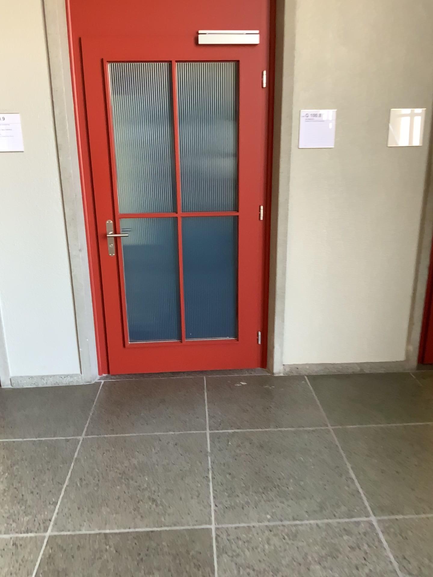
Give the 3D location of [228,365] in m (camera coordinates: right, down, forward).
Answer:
(0.09, 0.58, 3.36)

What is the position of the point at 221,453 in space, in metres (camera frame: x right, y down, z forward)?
(0.03, 0.88, 2.47)

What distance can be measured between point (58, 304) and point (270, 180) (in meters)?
1.56

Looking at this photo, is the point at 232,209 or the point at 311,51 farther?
the point at 232,209

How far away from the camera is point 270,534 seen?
6.49 feet

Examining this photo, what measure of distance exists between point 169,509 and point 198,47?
2.43 m

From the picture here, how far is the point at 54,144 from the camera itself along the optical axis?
278 centimetres

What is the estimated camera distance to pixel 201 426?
8.91 feet

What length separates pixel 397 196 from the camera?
119 inches

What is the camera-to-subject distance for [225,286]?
10.5 ft

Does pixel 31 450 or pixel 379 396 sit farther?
pixel 379 396

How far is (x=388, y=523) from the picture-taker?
2023mm

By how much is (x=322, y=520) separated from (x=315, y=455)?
1.43 ft

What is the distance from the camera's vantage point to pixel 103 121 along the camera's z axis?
288 centimetres

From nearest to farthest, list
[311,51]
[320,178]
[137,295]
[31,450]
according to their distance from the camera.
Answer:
[31,450], [311,51], [320,178], [137,295]

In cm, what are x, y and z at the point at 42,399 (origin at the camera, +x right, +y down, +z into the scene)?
(-109, 74, 303)

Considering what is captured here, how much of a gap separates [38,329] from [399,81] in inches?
106

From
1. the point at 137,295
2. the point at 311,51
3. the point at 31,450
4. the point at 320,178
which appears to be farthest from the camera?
the point at 137,295

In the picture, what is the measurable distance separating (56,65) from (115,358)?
6.03ft

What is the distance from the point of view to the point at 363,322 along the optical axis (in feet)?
10.6

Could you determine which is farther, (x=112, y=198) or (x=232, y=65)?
(x=112, y=198)

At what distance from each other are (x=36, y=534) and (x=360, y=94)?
2798 mm

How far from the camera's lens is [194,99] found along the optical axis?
2.87 meters
